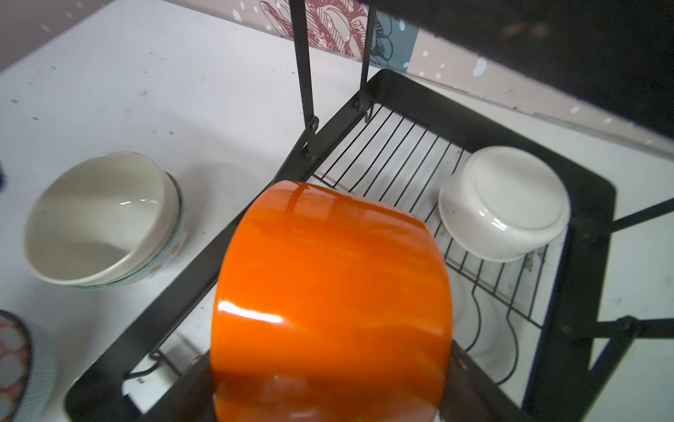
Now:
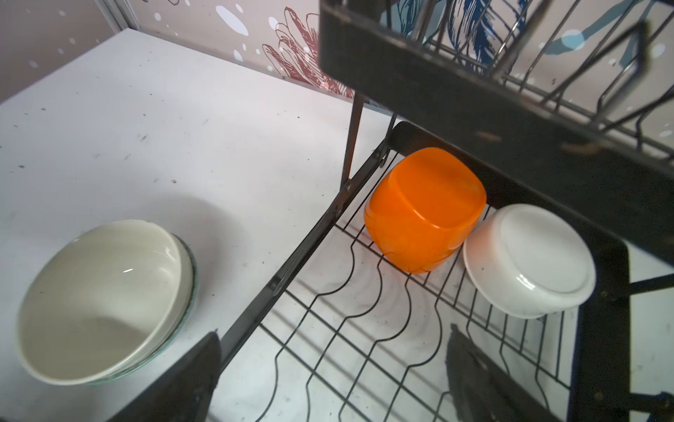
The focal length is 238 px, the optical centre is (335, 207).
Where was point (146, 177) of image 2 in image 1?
[145, 129]
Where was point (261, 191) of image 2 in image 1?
[252, 142]
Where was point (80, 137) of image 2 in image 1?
[87, 92]
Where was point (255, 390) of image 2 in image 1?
hidden
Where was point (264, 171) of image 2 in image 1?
[256, 124]
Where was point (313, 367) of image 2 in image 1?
hidden
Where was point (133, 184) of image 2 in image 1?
[133, 134]
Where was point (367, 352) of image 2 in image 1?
hidden
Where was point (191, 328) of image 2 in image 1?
[182, 260]
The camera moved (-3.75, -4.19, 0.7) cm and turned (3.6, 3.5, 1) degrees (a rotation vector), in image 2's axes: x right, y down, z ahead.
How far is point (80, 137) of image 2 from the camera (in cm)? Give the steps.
Same point in image 1: (87, 92)
Lens distortion: small, but non-square pixels can throw off triangulation
Depth by eye ~ 34.8 cm
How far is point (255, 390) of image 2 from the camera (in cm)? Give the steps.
Same point in image 1: hidden, so can't triangulate
Depth by eye ~ 22.0 cm
